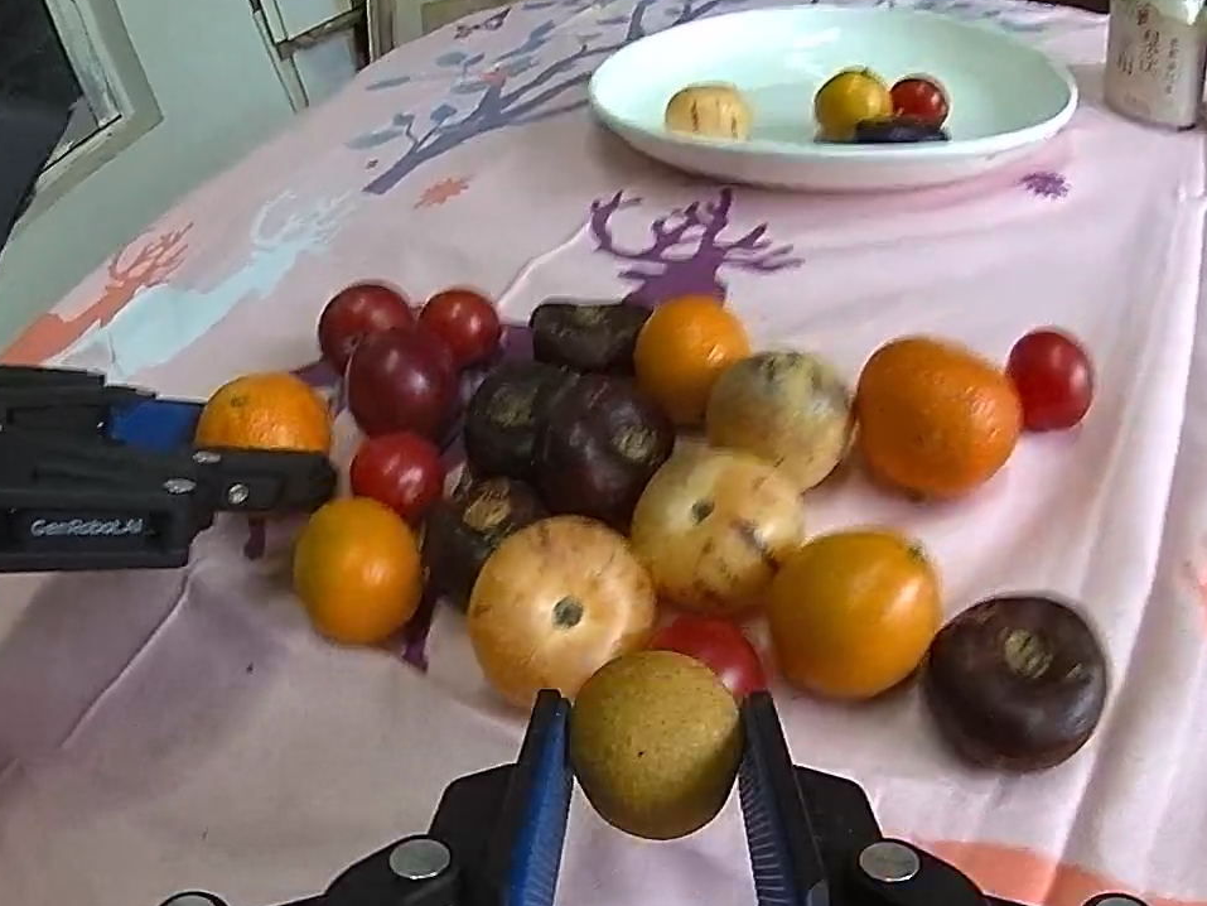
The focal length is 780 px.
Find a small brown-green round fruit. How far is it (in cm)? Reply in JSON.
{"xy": [656, 745], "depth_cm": 10.6}
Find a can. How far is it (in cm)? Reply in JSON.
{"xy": [1154, 44], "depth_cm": 30.9}
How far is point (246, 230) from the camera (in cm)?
40.3
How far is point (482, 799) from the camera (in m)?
0.089
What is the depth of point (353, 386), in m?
0.238
